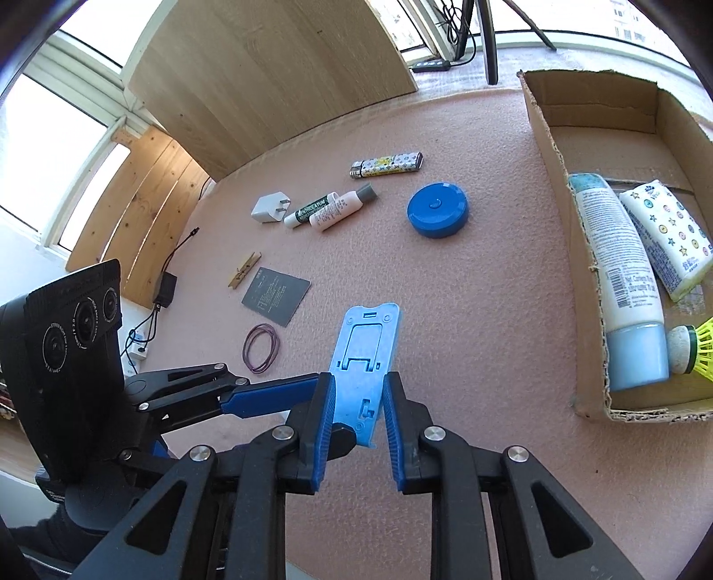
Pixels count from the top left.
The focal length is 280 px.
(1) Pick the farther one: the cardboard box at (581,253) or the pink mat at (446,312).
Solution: The pink mat.
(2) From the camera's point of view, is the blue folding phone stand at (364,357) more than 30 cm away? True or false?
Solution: False.
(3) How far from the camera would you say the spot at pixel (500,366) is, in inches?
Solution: About 5.9 in.
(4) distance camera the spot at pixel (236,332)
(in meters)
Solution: About 0.302 m.
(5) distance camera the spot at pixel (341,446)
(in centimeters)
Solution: About 11.0 cm.
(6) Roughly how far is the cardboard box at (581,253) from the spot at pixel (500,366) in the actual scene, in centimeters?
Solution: About 8.2 cm.
